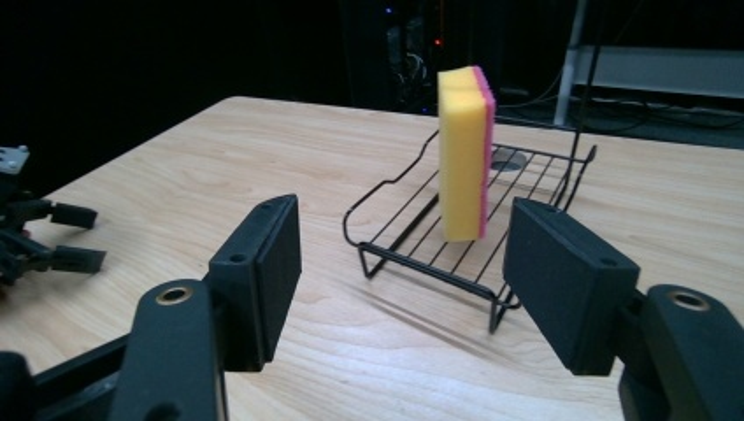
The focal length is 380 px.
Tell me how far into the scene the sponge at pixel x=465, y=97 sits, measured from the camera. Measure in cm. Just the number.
23.5

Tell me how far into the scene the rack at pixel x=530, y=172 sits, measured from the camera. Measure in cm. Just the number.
40.3

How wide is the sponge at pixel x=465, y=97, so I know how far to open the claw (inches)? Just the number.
1.3

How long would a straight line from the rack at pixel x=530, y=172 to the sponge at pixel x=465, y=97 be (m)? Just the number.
0.204

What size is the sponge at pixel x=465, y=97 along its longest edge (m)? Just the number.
0.123

